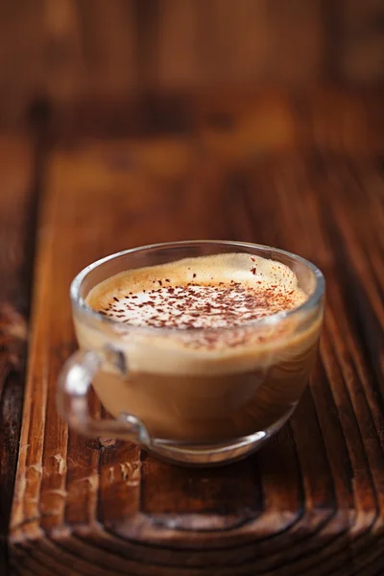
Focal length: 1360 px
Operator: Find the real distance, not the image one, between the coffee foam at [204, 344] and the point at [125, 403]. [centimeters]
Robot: 4.3 cm.
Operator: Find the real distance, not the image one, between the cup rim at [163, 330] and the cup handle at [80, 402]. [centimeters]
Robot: 3.9 cm.
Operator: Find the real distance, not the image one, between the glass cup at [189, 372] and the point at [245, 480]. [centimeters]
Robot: 5.1 cm.
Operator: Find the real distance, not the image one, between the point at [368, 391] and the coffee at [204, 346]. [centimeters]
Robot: 12.1 cm.
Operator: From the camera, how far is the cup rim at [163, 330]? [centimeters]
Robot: 48.9 cm.
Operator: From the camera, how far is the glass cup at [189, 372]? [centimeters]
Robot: 49.0 cm.
